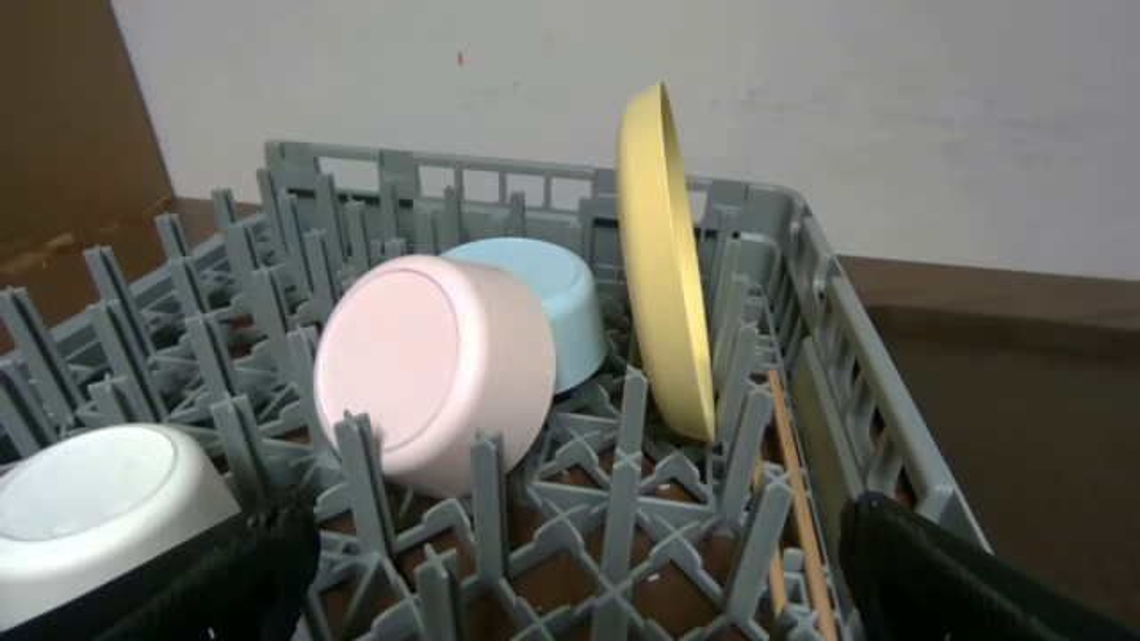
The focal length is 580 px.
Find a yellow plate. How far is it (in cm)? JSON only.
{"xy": [659, 246], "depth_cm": 22.3}
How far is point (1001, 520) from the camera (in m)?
0.303
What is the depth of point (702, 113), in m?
0.556
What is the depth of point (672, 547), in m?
0.272
